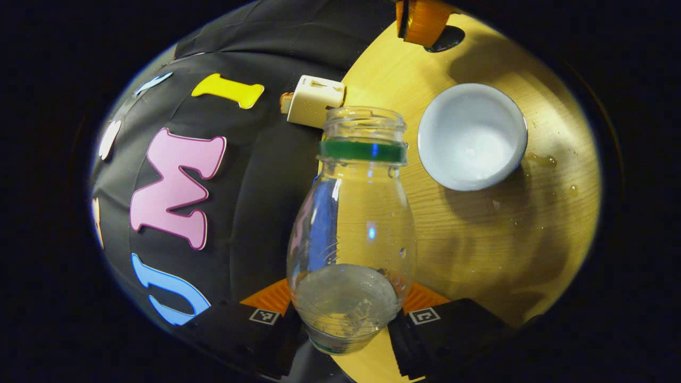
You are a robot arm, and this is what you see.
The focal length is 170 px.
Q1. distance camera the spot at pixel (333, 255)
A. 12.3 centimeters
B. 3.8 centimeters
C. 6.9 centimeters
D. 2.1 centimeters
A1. C

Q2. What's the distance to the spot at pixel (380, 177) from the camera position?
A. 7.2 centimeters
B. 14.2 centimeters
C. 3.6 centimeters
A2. A

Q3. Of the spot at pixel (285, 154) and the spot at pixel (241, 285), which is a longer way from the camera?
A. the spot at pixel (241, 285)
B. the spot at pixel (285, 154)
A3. B

